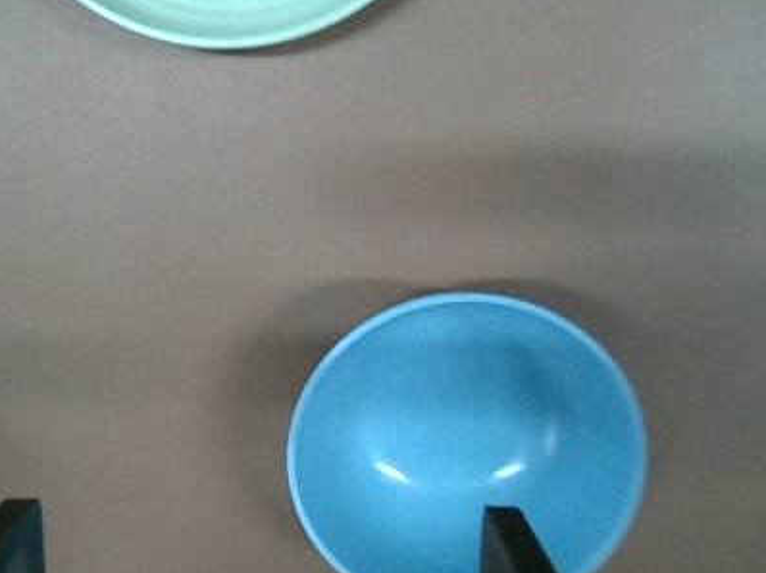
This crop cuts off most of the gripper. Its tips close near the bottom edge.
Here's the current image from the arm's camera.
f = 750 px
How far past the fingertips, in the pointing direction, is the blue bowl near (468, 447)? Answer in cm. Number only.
16.0
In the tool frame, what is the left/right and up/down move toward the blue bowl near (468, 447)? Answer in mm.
right by 79, down by 32
